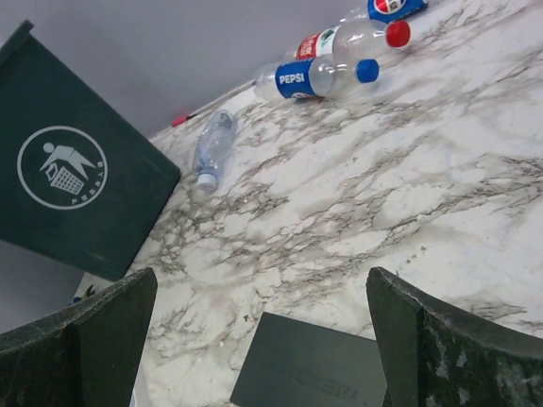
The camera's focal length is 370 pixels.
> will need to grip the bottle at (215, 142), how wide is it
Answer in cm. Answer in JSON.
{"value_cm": 6.1}
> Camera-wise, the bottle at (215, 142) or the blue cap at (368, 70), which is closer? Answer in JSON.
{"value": "blue cap"}
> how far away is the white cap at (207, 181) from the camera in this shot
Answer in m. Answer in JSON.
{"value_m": 0.634}
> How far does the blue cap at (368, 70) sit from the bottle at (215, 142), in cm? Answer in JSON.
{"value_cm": 31.7}
